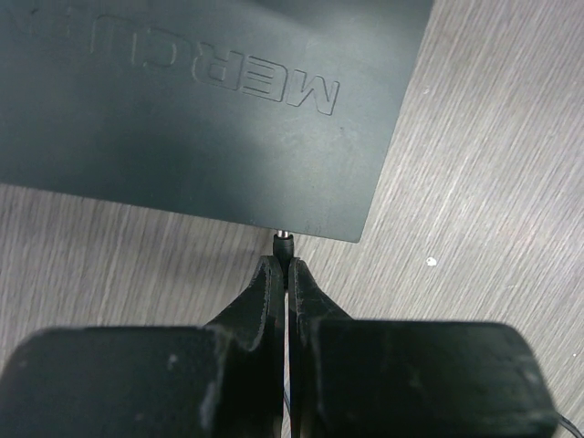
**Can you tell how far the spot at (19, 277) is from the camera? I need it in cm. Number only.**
14.2

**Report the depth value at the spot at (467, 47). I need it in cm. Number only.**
14.9

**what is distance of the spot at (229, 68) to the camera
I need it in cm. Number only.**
10.7

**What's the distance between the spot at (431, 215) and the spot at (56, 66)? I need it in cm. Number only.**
15.7

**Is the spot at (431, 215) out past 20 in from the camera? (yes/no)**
No.

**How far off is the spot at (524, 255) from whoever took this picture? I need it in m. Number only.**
0.192

